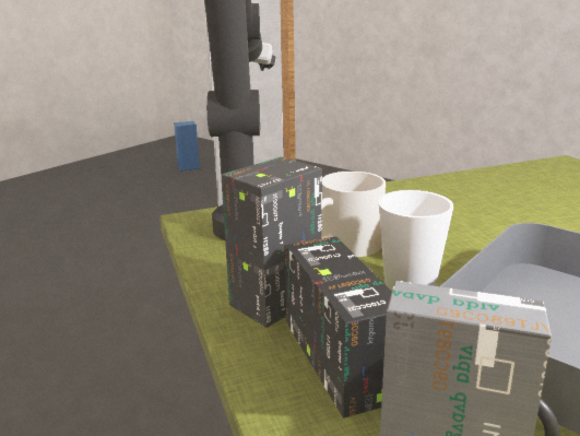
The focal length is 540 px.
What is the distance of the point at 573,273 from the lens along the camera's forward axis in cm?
68.2

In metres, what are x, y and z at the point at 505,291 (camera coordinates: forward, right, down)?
(0.652, 0.259, 0.088)

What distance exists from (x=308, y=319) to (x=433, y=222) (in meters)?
0.178

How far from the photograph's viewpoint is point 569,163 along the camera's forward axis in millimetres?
1113

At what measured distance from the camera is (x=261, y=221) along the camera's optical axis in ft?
1.793

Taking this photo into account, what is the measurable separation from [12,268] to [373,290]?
245.8cm

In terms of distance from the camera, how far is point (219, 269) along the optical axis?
72.1 centimetres

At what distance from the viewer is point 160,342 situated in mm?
1977

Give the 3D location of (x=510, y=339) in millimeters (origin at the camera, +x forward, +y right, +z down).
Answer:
(296, 120, 66)

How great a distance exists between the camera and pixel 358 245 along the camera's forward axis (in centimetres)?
73.9

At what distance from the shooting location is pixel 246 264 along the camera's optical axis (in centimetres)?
58.9

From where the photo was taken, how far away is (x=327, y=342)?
0.483 m

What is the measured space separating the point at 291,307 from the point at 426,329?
279 mm

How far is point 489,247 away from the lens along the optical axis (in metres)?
0.638

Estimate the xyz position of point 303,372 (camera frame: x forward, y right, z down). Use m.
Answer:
(0.529, 0.013, 0.149)

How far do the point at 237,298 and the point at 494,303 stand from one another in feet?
1.166
